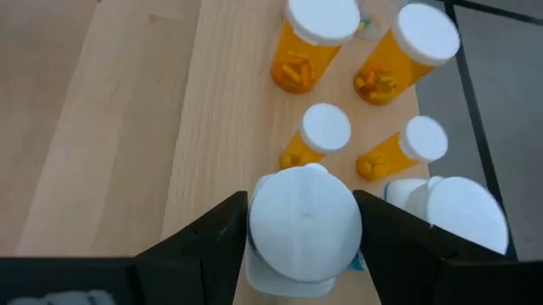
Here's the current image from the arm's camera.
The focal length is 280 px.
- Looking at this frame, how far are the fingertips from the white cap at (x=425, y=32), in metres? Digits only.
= 0.15
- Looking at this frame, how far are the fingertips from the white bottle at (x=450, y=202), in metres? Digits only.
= 0.07
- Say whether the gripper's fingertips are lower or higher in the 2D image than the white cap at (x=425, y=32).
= lower
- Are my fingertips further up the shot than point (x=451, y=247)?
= yes
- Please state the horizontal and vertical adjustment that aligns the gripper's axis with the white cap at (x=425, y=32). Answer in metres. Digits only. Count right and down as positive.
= [0.09, -0.07]
